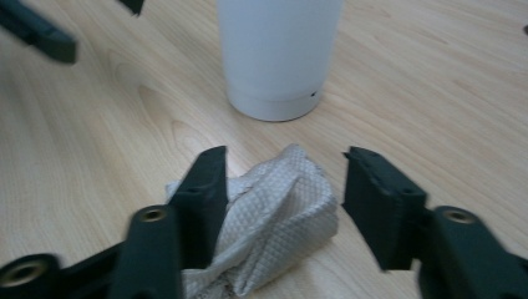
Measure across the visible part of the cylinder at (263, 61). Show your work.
Real size ~ 7.5 cm
Endpoints: (223, 61), (329, 61)
Size in pixels = 329 - 223 = 106 px
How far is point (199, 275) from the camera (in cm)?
10.2
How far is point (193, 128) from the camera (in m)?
0.21
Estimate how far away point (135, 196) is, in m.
0.17
